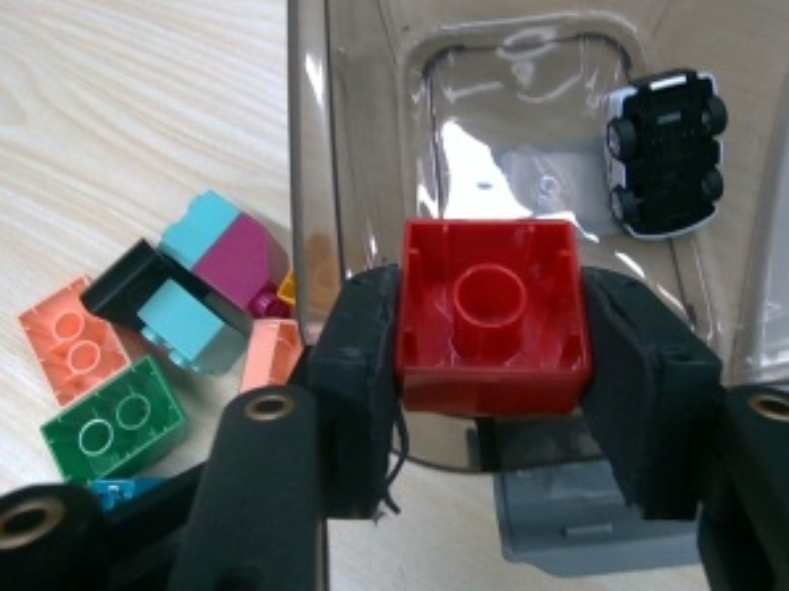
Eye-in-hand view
- Measure longest side of the small white-and-black toy car. (Unit: cm) A rough figure will do. Digits only.
= 6
- the small white-and-black toy car how wide
(Unit: cm) A rough figure will do. Digits only.
= 5
- What's the camera's distance to the small white-and-black toy car (cm)? A rough figure will do. Digits only.
= 22
- Work out how far the red square plastic building block is from the camera's viewpoint. (Unit: cm) A rough figure will do. Digits only.
= 10
